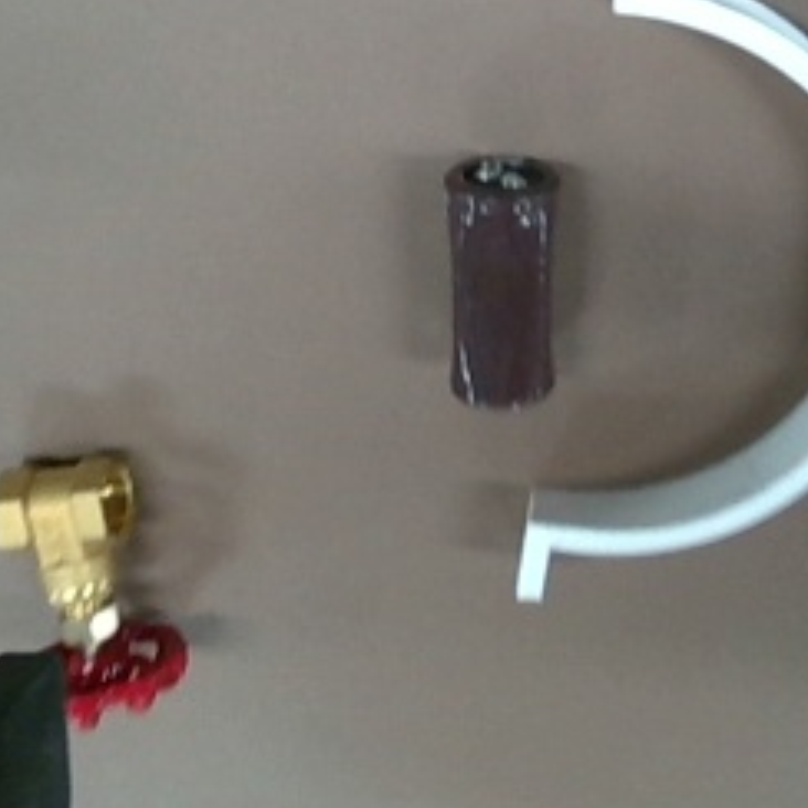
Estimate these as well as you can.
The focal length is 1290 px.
Question: Please estimate the real-world length of the dark electrolytic capacitor at (501, 197), taking its longest visible dimension. Reply in plain English.
Answer: Roughly 6.6 cm.

Question: What's the grasp width for the dark electrolytic capacitor at (501, 197)? Reply in plain English.
Answer: Around 2.4 cm across.

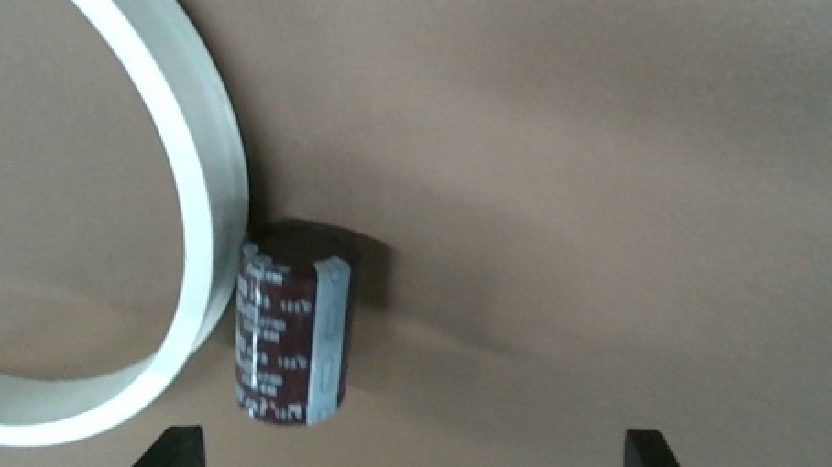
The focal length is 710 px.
Question: Please estimate the real-world length of the dark cylindrical capacitor at (295, 282), taking its longest visible dimension. Reply in plain English.
Answer: Roughly 5.3 cm.

Question: What's the grasp width for the dark cylindrical capacitor at (295, 282)? Reply in plain English.
Answer: Around 2.8 cm across.

